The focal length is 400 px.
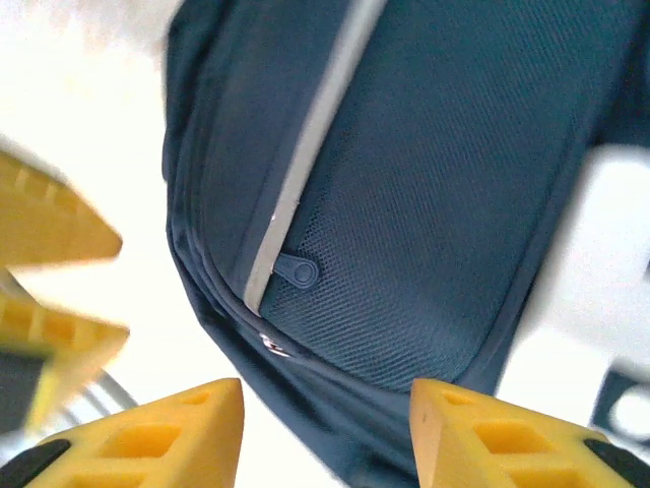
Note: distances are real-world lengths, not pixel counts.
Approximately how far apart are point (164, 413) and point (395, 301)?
0.357ft

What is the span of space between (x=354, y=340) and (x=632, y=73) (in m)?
0.144

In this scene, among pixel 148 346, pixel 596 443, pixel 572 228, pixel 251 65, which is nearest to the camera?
pixel 596 443

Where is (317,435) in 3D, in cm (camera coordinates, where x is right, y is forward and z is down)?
(-0.4, 21.1, 9.9)

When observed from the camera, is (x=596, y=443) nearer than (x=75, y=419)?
Yes

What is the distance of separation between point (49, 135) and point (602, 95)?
1.465 ft

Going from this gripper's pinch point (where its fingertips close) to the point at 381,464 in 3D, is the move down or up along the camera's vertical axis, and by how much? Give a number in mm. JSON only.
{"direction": "down", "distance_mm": 73}

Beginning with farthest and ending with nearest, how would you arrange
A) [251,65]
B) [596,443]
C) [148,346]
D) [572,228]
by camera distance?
[148,346]
[251,65]
[572,228]
[596,443]

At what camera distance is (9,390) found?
0.108m

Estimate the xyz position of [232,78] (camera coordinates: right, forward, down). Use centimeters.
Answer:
(-4.8, 20.4, -8.7)

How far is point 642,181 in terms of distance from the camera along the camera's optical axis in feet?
0.456

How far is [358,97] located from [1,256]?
165 millimetres

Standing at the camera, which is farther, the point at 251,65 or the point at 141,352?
the point at 141,352

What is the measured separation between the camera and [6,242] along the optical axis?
15.8cm

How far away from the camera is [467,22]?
6.48 inches

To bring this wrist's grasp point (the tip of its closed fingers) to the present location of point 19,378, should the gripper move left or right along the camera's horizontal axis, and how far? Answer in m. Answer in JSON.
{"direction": "left", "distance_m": 0.083}

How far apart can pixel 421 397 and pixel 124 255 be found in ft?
1.037

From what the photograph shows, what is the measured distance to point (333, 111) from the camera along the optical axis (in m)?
0.183

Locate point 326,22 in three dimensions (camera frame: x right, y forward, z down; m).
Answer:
(0.001, 0.185, -0.105)

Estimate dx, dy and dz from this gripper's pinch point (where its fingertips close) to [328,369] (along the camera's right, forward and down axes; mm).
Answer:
(1, 82, 18)

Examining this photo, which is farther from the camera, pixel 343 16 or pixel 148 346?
pixel 148 346

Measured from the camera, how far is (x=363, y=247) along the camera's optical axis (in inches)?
6.76

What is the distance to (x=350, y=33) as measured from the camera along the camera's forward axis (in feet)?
0.589

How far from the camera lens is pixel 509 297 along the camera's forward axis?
0.150 meters

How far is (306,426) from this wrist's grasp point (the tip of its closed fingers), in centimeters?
13.4

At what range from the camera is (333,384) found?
0.191 meters

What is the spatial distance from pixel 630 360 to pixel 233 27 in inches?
9.13
